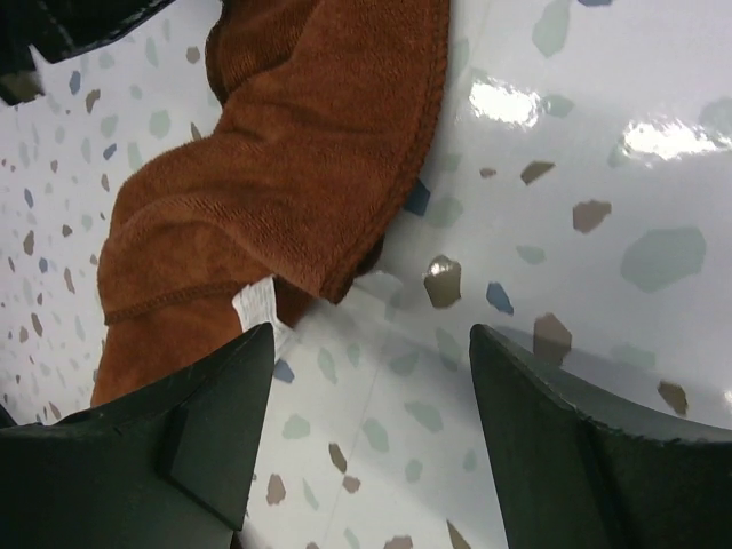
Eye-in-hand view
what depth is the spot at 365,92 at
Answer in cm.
15.0 cm
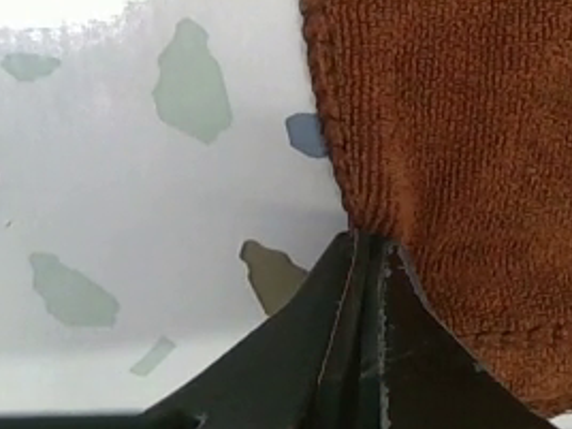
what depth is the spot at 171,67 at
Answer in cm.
13.9 cm
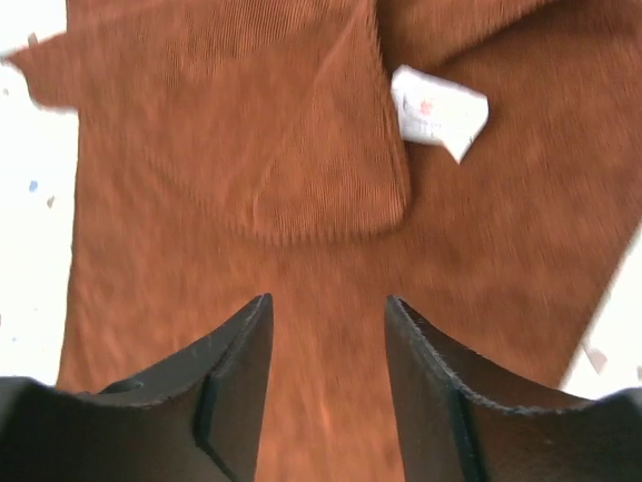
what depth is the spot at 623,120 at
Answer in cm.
14.4 cm
